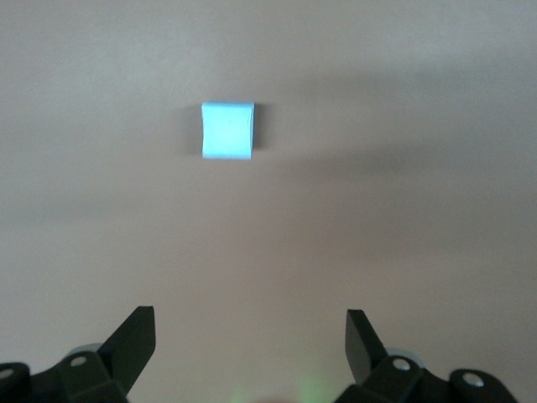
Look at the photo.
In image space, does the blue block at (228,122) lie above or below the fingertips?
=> The blue block at (228,122) appears above the fingertips in the image.
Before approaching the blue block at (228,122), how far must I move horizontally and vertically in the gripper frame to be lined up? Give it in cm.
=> Shift 4.1 centimeters left and 14.1 centimeters up.
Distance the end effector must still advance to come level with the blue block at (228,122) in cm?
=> That'd be 23.8 centimeters.
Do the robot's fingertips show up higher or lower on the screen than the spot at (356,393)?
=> The robot's fingertips are higher in the photo.
